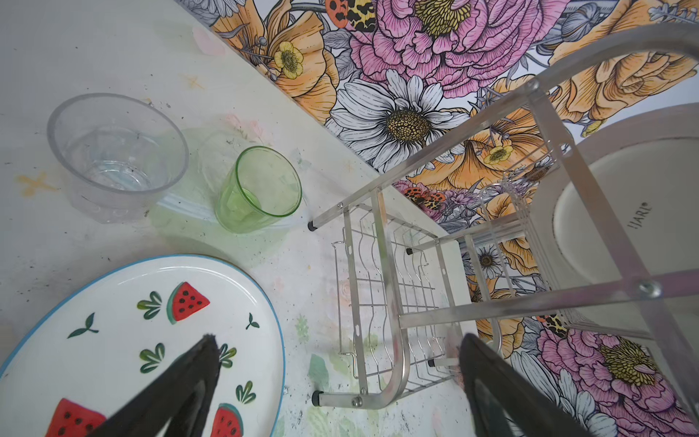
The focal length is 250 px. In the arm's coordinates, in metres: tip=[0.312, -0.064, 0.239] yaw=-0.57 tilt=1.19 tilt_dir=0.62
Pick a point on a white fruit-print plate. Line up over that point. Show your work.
White fruit-print plate: pixel (110, 339)
Where the gripper would land: (172, 370)
Error right in the image ≈ -0.057 m
Error up in the image ≈ 0.020 m
Image right, in the arm's axes = (cos(yaw), sin(yaw)) = (cos(-0.57), sin(-0.57)) = (0.842, -0.540)
Image up, in the arm's axes = (-sin(yaw), cos(yaw)) = (0.540, 0.842)
Move = error right × image right + error up × image up = -0.057 × (0.842, -0.540) + 0.020 × (0.540, 0.842) = (-0.037, 0.048) m
New position = tip + move = (0.312, -0.064) + (-0.037, 0.048) = (0.275, -0.016) m
Distance to move = √((-0.037)² + 0.048²) = 0.061 m
Lined up already (within 0.02 m)? 0.061 ≥ 0.02, so no
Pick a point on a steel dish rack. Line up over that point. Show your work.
Steel dish rack: pixel (401, 372)
Where the gripper would land: (172, 370)
Error right in the image ≈ 0.162 m
Error up in the image ≈ -0.003 m
Image right, in the arm's axes = (cos(yaw), sin(yaw)) = (cos(-0.57), sin(-0.57)) = (0.842, -0.540)
Image up, in the arm's axes = (-sin(yaw), cos(yaw)) = (0.540, 0.842)
Move = error right × image right + error up × image up = 0.162 × (0.842, -0.540) + (-0.003) × (0.540, 0.842) = (0.135, -0.090) m
New position = tip + move = (0.312, -0.064) + (0.135, -0.090) = (0.447, -0.154) m
Distance to move = √(0.135² + (-0.090)²) = 0.162 m
Lined up already (within 0.02 m)? 0.162 ≥ 0.02, so no
